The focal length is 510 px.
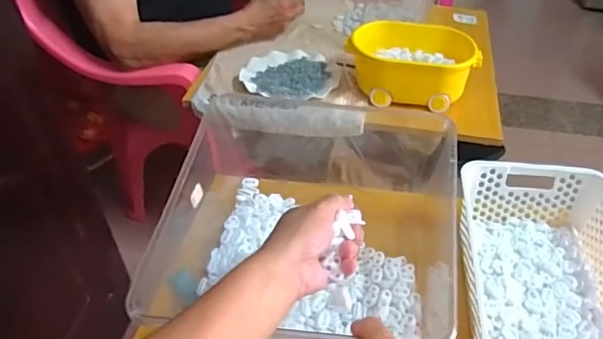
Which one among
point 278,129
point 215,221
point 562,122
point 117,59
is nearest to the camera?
point 215,221

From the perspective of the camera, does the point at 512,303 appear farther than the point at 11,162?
No

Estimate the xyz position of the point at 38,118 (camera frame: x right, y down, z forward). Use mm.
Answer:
(-377, -73, 854)

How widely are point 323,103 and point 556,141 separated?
1078mm

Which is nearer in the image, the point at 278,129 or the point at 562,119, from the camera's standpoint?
the point at 278,129

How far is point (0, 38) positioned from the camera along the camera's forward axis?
2.531 feet

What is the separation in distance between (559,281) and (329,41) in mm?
760

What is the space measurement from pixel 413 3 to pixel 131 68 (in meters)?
0.64

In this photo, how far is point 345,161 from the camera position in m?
1.11

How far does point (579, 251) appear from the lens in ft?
2.11

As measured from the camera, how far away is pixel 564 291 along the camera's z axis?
0.58 m

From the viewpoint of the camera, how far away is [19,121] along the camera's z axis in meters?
0.81

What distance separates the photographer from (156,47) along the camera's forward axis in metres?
1.09

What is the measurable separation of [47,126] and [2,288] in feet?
0.81

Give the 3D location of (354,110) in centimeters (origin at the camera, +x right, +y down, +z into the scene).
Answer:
(10.1, -10.9, 94.4)

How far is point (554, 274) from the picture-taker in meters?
0.60

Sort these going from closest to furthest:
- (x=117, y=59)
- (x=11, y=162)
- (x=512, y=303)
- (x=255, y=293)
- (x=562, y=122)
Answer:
(x=255, y=293)
(x=512, y=303)
(x=11, y=162)
(x=117, y=59)
(x=562, y=122)

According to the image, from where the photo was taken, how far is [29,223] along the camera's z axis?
32.99 inches

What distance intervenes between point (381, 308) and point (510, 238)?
0.744ft

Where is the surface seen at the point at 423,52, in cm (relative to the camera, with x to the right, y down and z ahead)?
(24.8, -23.5, 100.8)

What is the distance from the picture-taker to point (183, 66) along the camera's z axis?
107.5 cm

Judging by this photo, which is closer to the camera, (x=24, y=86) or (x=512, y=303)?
(x=512, y=303)

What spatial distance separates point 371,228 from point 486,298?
0.634ft
